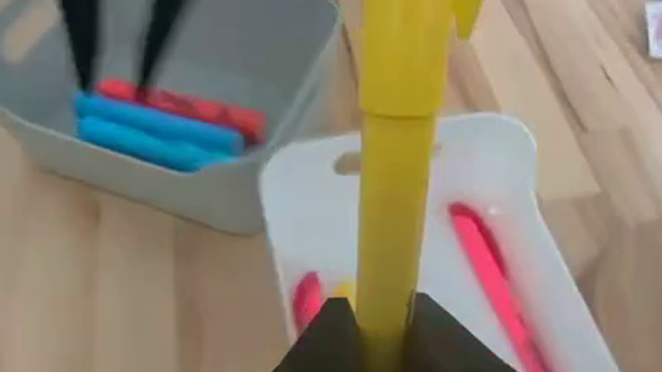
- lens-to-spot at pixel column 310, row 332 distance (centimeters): 8.4
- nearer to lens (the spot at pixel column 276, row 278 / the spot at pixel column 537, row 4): spot at pixel column 276, row 278
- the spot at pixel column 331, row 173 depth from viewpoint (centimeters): 27.9
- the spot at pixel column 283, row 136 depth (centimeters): 28.7
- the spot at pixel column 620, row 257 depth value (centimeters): 29.7
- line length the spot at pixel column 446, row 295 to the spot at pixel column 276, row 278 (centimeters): 9.8
